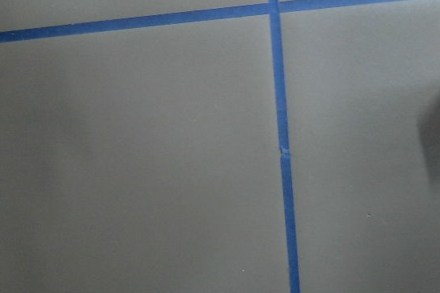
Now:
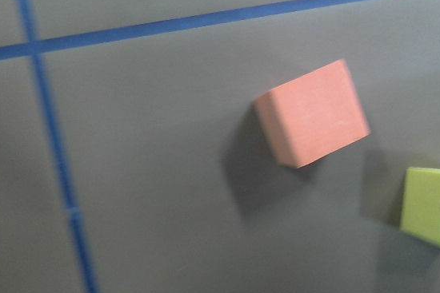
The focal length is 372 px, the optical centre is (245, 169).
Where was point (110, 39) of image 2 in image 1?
[339, 5]
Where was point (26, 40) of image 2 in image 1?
[268, 0]
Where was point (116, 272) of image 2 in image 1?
[311, 211]
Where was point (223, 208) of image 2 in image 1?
[414, 169]
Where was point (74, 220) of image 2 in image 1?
[284, 159]
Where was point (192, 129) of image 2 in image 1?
[397, 92]
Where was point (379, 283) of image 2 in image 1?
out of view
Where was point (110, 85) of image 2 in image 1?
[333, 45]
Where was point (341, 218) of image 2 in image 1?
out of view
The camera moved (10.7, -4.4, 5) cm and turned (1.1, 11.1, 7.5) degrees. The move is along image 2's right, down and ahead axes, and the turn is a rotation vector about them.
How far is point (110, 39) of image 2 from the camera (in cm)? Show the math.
Same point in image 1: (339, 5)
Lens distortion: small
Corrected for the turn = (339, 5) rotated by (-1.1, -11.1, -7.5) degrees = (244, 11)
Disparity in x = 244 - 110 = 134 px
Pixels from centre = 244 - 245 = -1 px
Depth = (focal length · move right - pixels from centre · move ahead) / disparity = (372 · 10.7 - (-1) · 5) / 134 = (3980.4 - (-5)) / 134 = 3985.4 / 134 = 29.7 cm
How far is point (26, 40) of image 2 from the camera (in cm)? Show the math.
Same point in image 1: (268, 0)
Lens distortion: small
Corrected for the turn = (268, 0) rotated by (-1.1, -11.1, -7.5) degrees = (174, 10)
Disparity in x = 174 - 26 = 148 px
Pixels from centre = 174 - 245 = -71 px
Depth = (focal length · move right - pixels from centre · move ahead) / disparity = (372 · 10.7 - (-71) · 5) / 148 = (3980.4 - (-355)) / 148 = 4335.4 / 148 = 29.3 cm
